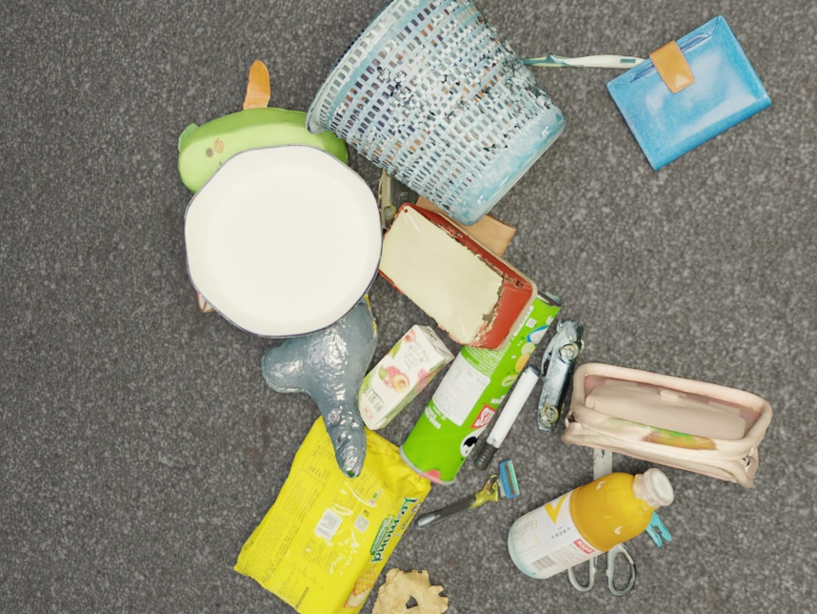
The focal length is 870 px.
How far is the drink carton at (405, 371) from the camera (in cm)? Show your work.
Edges: (439, 337), (361, 417)
Physical size across the view ≈ 12.7 cm
Size in the image = √((439 − 361)² + (417 − 337)²) = 112 px
Depth = focal length × physical size / size in the image = 870 × 12.7 / 112 = 98.7 cm
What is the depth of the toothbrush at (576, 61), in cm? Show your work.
Edges: (523, 59), (641, 62)
Physical size across the view ≈ 12.6 cm
Size in the image = √((641 − 523)² + (62 − 59)²) = 118 px
Depth = focal length × physical size / size in the image = 870 × 12.6 / 118 = 92.9 cm
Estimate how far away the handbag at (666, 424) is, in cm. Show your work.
Edges: (572, 395), (761, 442)
Physical size across the view ≈ 17.8 cm
Size in the image = √((761 − 572)² + (442 − 395)²) = 195 px
Depth = focal length × physical size / size in the image = 870 × 17.8 / 195 = 79.4 cm
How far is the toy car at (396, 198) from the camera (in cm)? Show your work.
Edges: (385, 170), (385, 230)
Physical size across the view ≈ 6.8 cm
Size in the image = 230 − 170 = 60 px
Depth = focal length × physical size / size in the image = 870 × 6.8 / 60 = 98.6 cm
